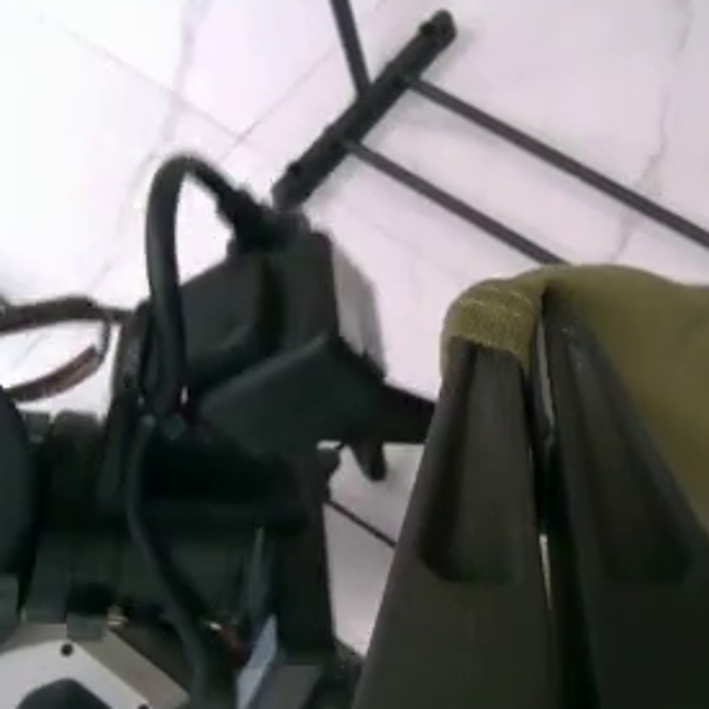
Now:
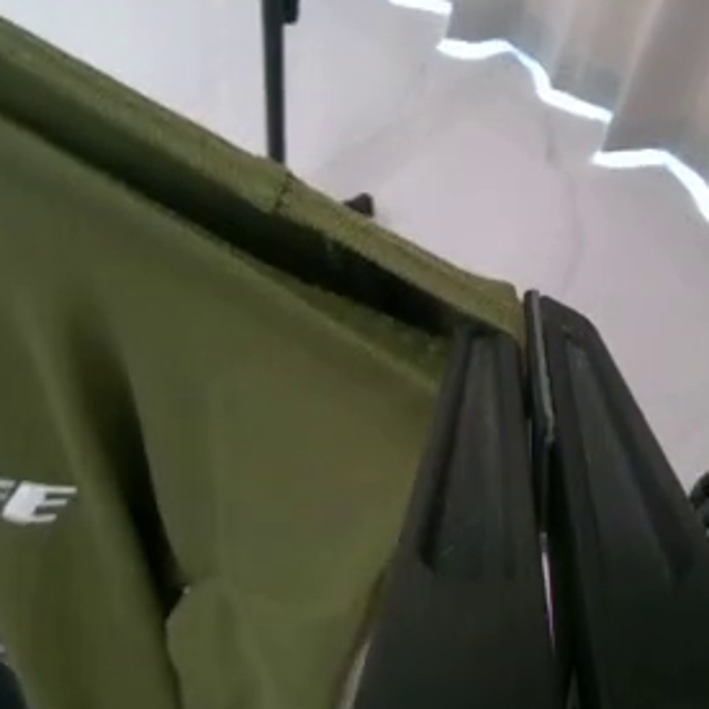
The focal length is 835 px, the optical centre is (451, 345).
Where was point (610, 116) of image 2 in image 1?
out of view
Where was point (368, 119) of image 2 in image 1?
out of view
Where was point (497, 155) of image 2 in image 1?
out of view
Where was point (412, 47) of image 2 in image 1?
out of view
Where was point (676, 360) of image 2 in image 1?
out of view
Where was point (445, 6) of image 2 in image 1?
out of view
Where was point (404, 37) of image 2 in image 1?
out of view
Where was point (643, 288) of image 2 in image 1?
out of view
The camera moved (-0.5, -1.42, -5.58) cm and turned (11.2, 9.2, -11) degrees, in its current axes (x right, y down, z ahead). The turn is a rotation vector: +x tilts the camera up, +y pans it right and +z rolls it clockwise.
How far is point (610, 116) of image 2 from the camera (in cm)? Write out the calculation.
In image 1: out of view, so can't triangulate
Estimated depth ≈ 158.0 cm
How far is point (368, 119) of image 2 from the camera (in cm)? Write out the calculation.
In image 1: out of view, so can't triangulate
Estimated depth ≈ 155.2 cm
